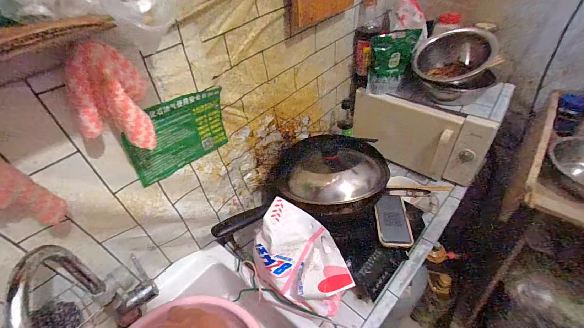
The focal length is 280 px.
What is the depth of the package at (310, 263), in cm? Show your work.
Edge pixels: (261, 222), (354, 286)
Physical span ≈ 23.6 cm
Apparent span = √((354 − 261)² + (286 − 222)²) = 113 px
Depth = focal length × physical span ÷ apparent span = 280 × 23.6 ÷ 113 = 58.5 cm
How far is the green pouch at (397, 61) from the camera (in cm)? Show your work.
Edge pixels: (392, 31), (392, 93)
Physical span ≈ 19.8 cm
Apparent span = 93 − 31 = 62 px
Depth = focal length × physical span ÷ apparent span = 280 × 19.8 ÷ 62 = 89.4 cm
